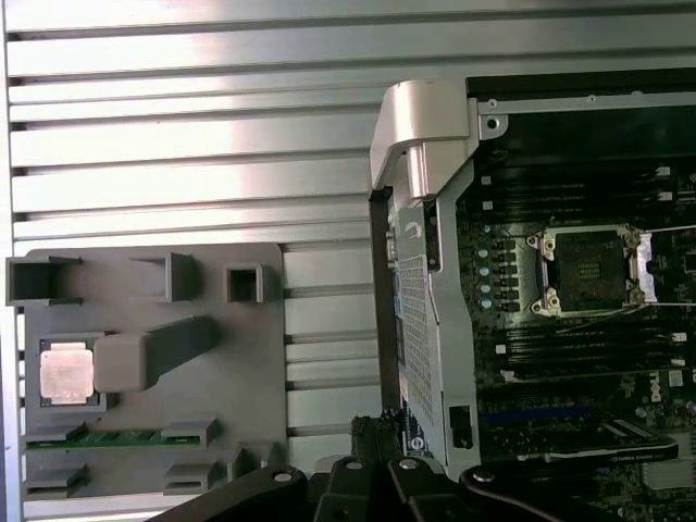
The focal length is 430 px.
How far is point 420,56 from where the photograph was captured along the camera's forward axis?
14.90 inches

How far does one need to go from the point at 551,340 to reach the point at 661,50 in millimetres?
281

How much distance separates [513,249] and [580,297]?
2.70 inches

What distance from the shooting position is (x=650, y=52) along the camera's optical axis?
0.383 m

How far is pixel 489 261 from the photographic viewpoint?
14.03 inches

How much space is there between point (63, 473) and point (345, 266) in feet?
0.937

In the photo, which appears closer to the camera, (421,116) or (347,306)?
(421,116)

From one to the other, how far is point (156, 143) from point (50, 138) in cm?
9.3

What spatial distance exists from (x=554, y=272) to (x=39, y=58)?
1.578 feet

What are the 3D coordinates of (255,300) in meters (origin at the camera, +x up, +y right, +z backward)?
(-0.029, -0.078, -0.366)

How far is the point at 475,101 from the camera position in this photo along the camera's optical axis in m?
0.209

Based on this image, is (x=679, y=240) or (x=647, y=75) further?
(x=679, y=240)

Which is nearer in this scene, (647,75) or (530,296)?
(647,75)

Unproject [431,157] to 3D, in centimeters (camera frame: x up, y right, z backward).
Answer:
(5.3, 4.1, -21.0)

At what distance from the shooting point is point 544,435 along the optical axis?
30.9 cm

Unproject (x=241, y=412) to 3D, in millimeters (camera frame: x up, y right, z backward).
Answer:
(-123, -89, -363)

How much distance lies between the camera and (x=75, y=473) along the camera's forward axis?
34.7cm

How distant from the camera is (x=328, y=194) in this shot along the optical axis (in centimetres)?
37.5

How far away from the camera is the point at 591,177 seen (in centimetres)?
35.9

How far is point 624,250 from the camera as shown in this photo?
357mm

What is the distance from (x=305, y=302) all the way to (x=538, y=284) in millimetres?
197
